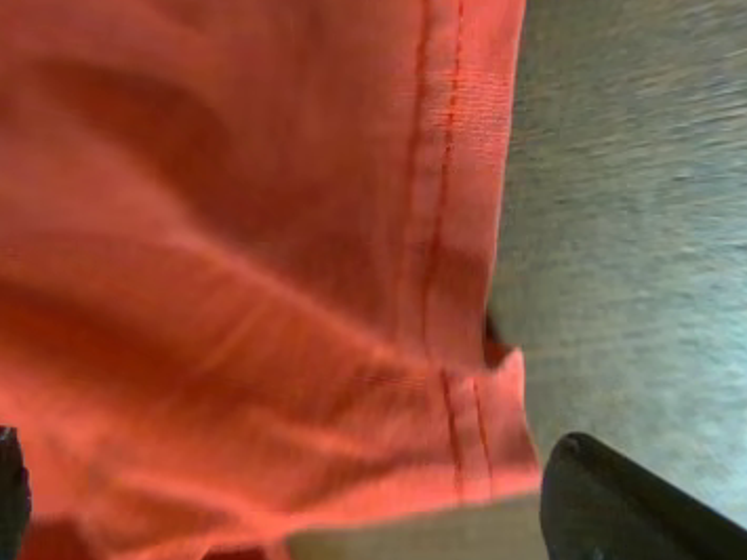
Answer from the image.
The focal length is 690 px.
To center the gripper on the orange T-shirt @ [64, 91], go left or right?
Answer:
Left.
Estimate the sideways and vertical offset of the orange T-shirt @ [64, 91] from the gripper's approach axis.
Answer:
Left: 0.040 metres / up: 0.040 metres.
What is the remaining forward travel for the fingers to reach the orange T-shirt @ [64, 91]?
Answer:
0.049 metres.
